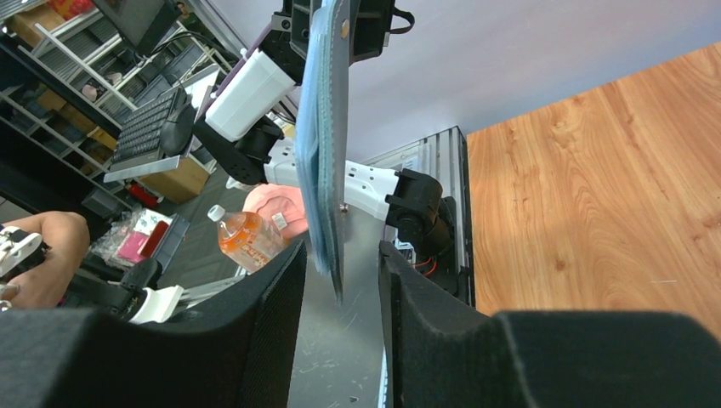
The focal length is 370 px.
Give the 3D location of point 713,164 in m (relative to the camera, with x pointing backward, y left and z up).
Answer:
(-0.448, -0.440, 0.046)

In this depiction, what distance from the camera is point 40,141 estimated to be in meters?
3.925

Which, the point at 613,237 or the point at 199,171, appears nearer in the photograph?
the point at 613,237

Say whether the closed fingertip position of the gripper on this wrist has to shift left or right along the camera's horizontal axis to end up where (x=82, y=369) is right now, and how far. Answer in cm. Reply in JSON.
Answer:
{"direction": "left", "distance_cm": 2.0}

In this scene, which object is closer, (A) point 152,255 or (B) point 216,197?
(A) point 152,255

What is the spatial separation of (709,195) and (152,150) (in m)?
0.824

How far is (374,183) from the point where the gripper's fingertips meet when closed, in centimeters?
37.7

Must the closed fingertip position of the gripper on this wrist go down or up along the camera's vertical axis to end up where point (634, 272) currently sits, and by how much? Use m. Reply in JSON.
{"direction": "down", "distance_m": 0.063}

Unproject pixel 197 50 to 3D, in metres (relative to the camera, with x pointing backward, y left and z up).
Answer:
(-4.002, 1.757, 1.667)

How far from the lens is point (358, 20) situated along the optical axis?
225 millimetres

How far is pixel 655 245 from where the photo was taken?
16.81 inches

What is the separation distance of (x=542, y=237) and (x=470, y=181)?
0.183 metres

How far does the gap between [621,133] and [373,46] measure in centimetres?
50.1

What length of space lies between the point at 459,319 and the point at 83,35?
4.711m

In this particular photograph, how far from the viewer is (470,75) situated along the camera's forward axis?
702mm

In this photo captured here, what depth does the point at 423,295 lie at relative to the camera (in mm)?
89

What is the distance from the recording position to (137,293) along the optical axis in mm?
898

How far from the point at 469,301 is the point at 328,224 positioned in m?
0.459

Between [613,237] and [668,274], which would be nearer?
[668,274]

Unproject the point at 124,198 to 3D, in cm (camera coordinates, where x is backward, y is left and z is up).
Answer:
(-428.0, 274.3, 3.9)

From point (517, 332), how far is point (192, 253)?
135.82 inches

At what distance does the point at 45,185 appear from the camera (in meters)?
3.593

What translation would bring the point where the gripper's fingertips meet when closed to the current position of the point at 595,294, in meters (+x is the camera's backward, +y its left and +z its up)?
(-0.280, -0.288, -0.090)

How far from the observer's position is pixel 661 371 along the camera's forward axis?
0.031m

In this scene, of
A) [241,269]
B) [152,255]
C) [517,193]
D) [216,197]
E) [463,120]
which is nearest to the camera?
[517,193]

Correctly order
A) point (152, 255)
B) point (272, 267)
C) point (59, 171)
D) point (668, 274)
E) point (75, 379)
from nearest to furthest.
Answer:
point (75, 379), point (272, 267), point (668, 274), point (152, 255), point (59, 171)

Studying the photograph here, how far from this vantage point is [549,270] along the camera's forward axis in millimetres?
479
